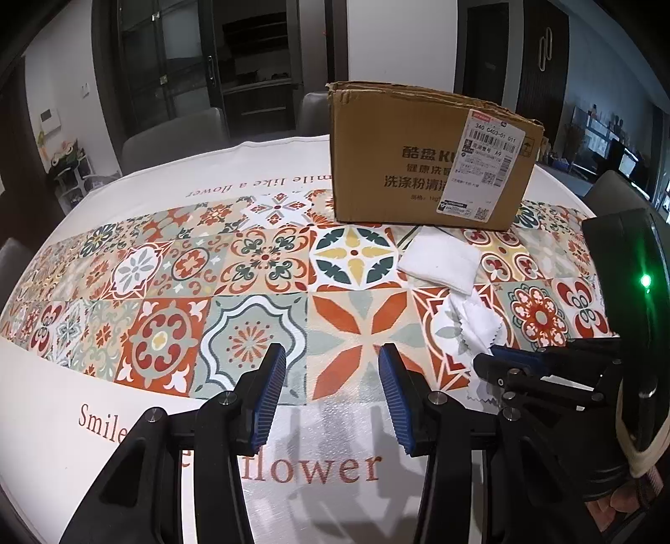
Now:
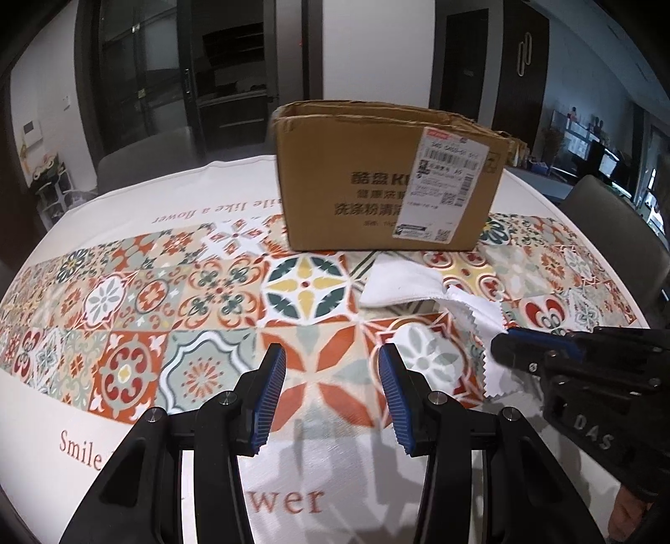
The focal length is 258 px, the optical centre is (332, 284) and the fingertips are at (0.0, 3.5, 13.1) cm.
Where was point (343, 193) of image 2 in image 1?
[393, 166]
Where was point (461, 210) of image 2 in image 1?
[499, 190]
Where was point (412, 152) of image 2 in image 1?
[458, 131]
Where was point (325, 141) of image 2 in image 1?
[380, 115]
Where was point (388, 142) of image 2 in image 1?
[437, 121]
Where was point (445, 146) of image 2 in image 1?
[487, 128]
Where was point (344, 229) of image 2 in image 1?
[392, 202]
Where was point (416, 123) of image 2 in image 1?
[462, 104]
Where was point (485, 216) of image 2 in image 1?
[519, 199]
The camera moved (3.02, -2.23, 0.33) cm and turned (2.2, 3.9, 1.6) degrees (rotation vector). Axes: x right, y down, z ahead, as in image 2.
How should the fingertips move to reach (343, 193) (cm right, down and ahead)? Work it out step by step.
Same point in image 1: (393, 166)
Lens distortion: too large to triangulate
Depth ≈ 23.4 cm
Right of the camera ≈ 1.1 cm
Down from the camera ≈ -8.6 cm
From the fingertips = (right, down, depth) - fingertips = (1.1, -8.6, 23.4) - (0.0, 3.5, 13.1) = (1.1, -12.1, 10.3) cm
If I closed now, would that point be between the fingertips? no
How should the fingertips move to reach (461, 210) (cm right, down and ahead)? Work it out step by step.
Same point in image 1: (499, 190)
Lens distortion: too large to triangulate
Depth ≈ 24.6 cm
Right of the camera ≈ 14.0 cm
Down from the camera ≈ -8.0 cm
From the fingertips = (right, down, depth) - fingertips = (14.0, -8.0, 24.6) - (0.0, 3.5, 13.1) = (14.0, -11.5, 11.5) cm
If I closed now, would that point be between the fingertips? no
